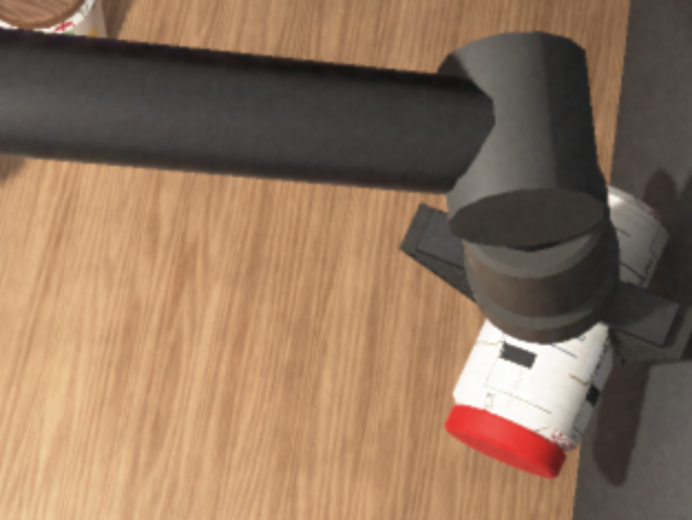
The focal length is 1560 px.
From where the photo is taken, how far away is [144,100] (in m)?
0.527

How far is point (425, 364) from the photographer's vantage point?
3.505 ft

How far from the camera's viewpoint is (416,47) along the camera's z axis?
1154mm

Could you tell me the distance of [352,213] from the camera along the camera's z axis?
1105 mm

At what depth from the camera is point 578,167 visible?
0.556 metres

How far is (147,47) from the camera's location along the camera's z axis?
0.537 meters

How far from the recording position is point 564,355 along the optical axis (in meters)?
0.816

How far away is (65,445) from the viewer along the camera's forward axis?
103.4 cm

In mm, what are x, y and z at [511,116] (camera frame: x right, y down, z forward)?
(59, -51, 557)

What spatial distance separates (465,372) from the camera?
33.04 inches
